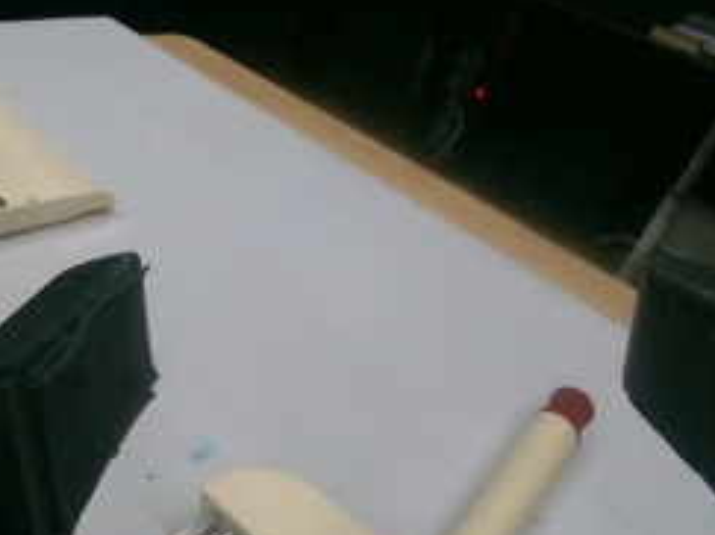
Tell me how far into the scene the spot at (383, 507) sits, measured from the camera. (Unit: cm) Answer in a sentence. From where the picture was taken, the spot at (383, 507) is about 25.5 cm away.
Can you tell me whether the spot at (401, 462) or the spot at (681, 74) is closer to the camera? Answer in a sentence. Of the spot at (401, 462) and the spot at (681, 74), the lower depth value goes to the spot at (401, 462).
72 cm — is the spot at (333, 51) closer than that to the camera? (yes/no) no
does the spot at (280, 486) sit further than 30 cm away from the lens
(yes/no) no
Tell me how far into the scene the spot at (536, 313) sits, measured from the camera. (Unit: cm) Answer in a sentence. The camera is separated from the spot at (536, 313) by 40.1 cm.
camera to the spot at (675, 286) distance pls
(Unit: cm) Answer in a sentence. Measured from the camera, the spot at (675, 286) is 8.9 cm away.
